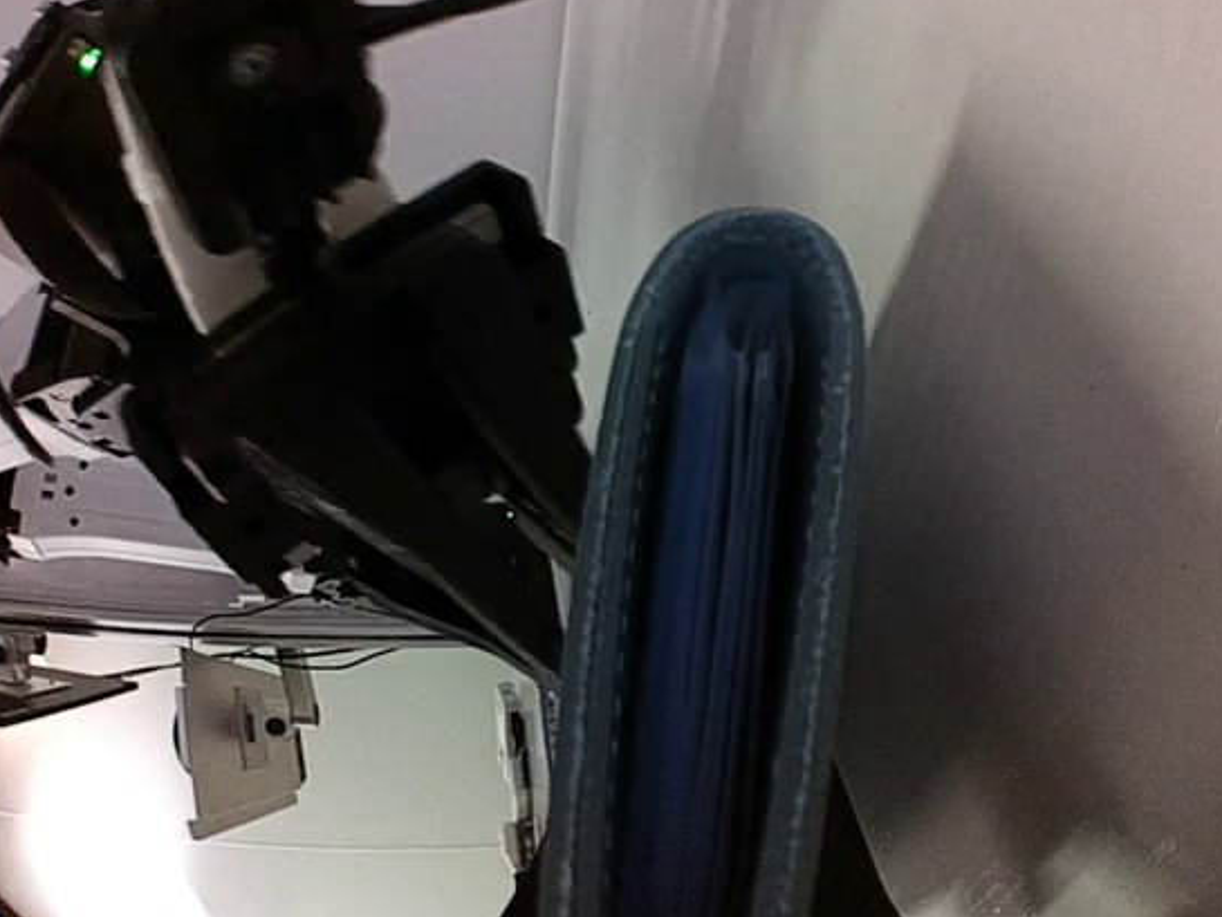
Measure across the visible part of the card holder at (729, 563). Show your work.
True span ~ 2.2 cm
Edges: (577, 556), (847, 585)
Span in the image = sqrt((847 - 577)**2 + (585 - 556)**2) = 272 px
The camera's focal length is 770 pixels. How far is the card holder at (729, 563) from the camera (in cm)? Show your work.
Distance from the camera = focal length * true span / span in the image = 770 * 2.2 / 272 = 6.2 cm
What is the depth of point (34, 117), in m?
0.13
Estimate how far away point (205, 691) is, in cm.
64.3
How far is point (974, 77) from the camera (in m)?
0.08
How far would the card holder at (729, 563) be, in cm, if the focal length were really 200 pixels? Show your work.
Distance from the camera = focal length * true span / span in the image = 200 * 2.2 / 272 = 1.6 cm
